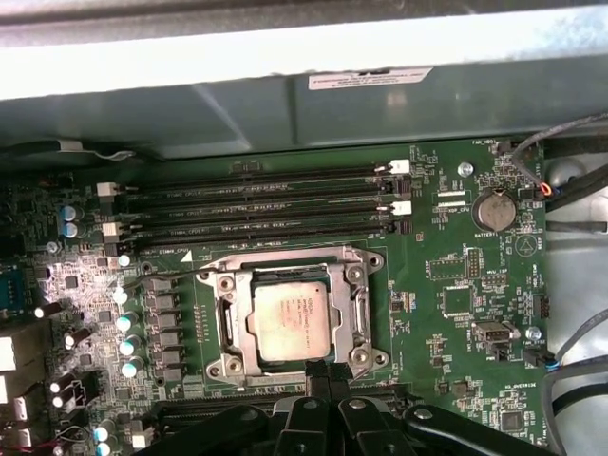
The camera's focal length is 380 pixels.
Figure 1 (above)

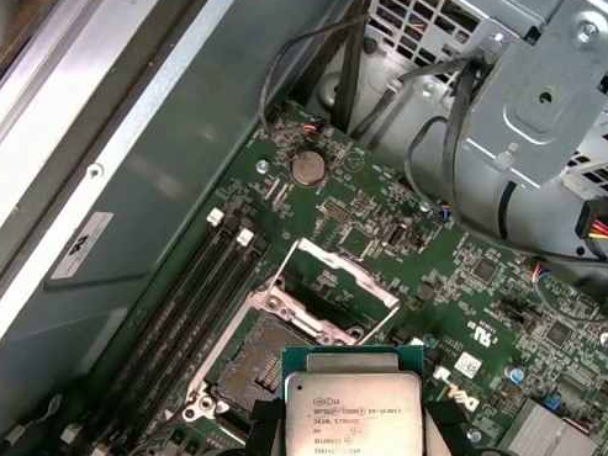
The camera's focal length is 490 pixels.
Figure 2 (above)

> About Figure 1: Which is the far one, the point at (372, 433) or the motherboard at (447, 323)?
The motherboard at (447, 323).
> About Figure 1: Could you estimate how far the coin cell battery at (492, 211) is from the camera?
19.9cm.
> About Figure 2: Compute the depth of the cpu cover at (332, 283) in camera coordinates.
29.2cm.
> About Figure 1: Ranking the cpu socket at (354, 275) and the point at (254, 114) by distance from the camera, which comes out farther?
The cpu socket at (354, 275).
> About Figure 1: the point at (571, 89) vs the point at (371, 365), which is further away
The point at (371, 365).
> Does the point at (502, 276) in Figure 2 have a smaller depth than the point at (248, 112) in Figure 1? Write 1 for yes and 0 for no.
0
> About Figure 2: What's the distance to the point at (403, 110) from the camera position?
31.0cm.
